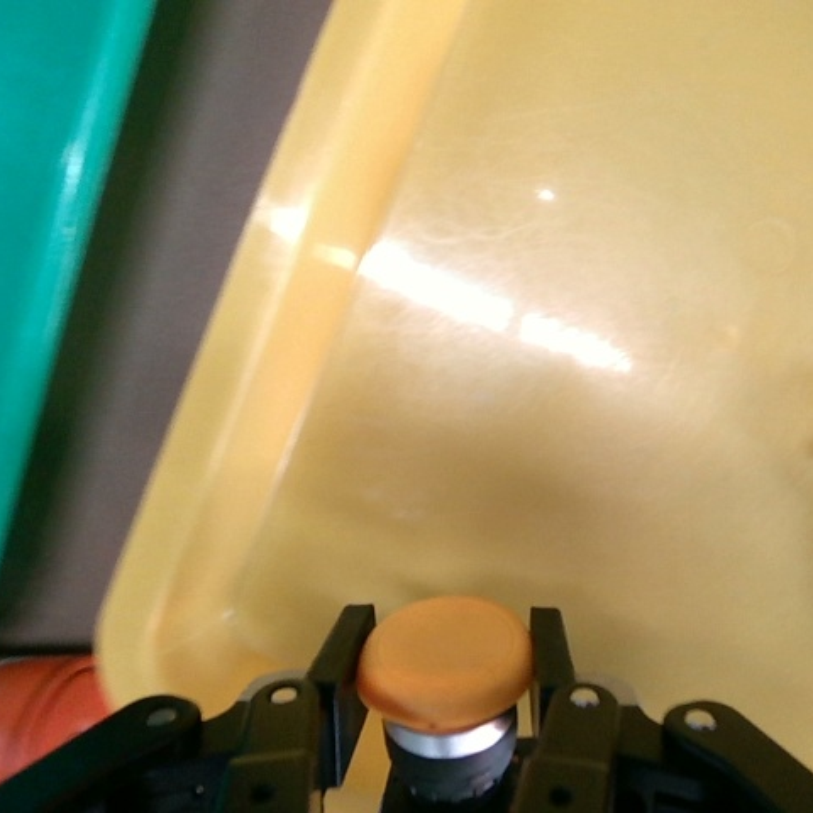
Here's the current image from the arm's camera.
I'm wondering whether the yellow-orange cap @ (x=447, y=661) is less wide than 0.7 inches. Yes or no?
No
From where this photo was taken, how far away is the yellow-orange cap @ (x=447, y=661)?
Roughly 5.1 inches
